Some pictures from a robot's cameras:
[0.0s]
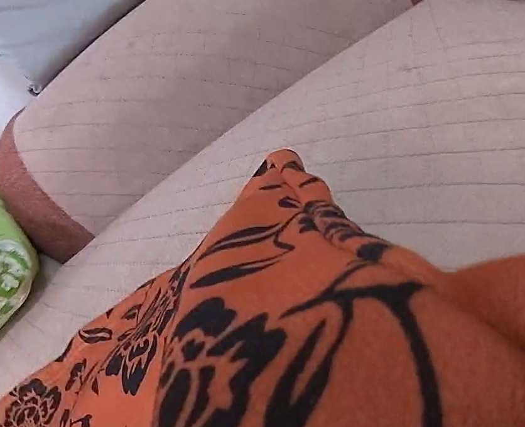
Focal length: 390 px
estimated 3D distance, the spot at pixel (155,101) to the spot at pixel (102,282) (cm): 23.6
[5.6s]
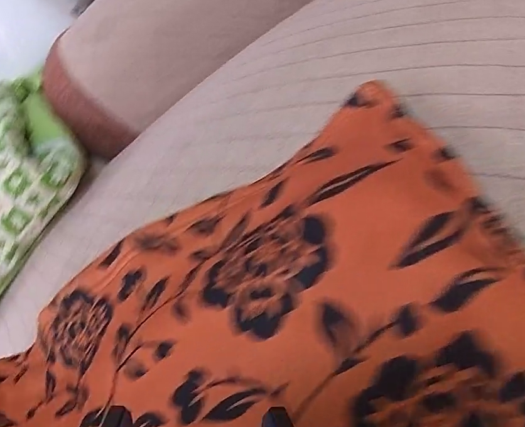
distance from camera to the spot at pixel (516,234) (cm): 14.0
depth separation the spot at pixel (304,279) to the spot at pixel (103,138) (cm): 40.5
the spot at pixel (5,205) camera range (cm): 45.6
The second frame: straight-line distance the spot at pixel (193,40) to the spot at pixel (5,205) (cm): 34.6
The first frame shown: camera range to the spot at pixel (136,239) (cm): 39.1
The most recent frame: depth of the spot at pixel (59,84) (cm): 54.6
